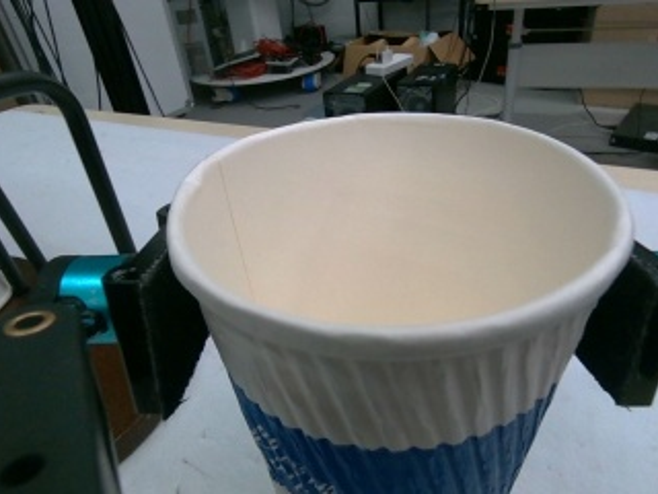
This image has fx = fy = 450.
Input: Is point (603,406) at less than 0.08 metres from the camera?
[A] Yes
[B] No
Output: B
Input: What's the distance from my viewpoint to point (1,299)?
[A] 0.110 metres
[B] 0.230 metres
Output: B
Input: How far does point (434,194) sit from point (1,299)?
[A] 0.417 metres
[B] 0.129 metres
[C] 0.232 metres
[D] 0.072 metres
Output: C
